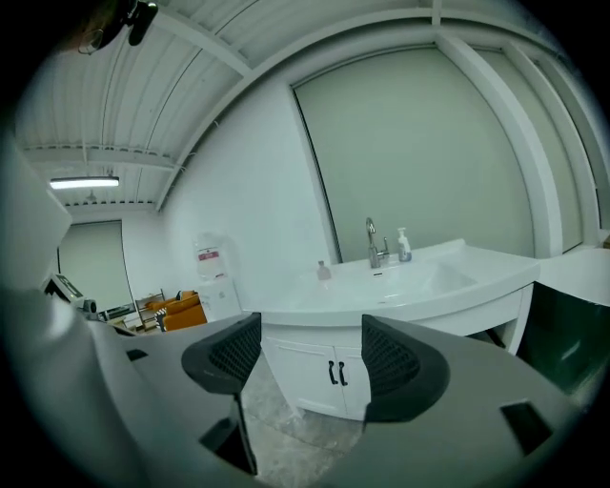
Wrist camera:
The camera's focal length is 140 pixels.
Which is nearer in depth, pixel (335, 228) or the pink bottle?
the pink bottle
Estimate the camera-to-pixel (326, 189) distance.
1.013 m
